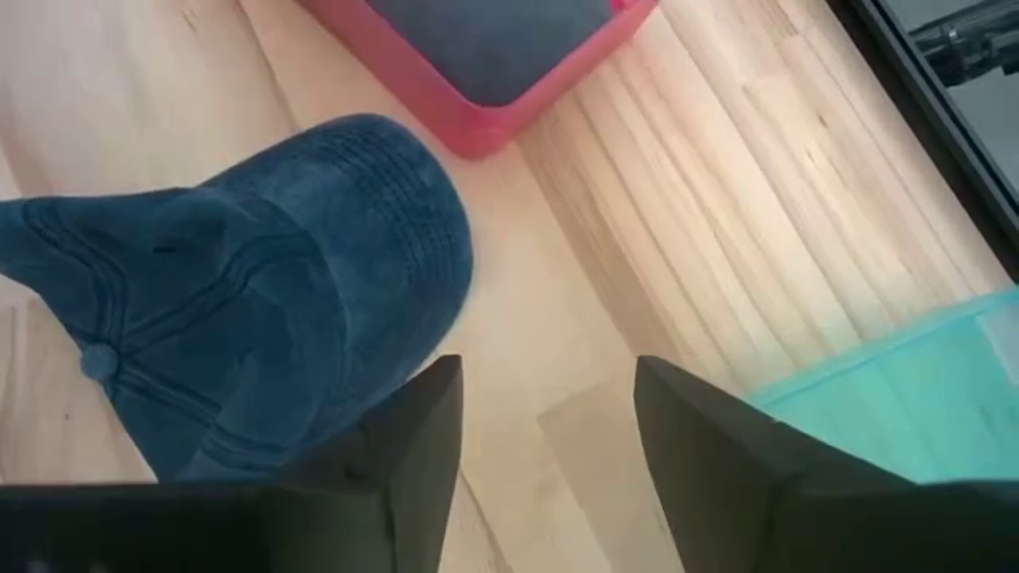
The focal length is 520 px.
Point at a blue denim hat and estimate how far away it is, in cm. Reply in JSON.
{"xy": [252, 293], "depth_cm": 21.5}
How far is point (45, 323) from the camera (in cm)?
25.0
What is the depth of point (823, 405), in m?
0.308
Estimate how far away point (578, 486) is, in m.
0.273
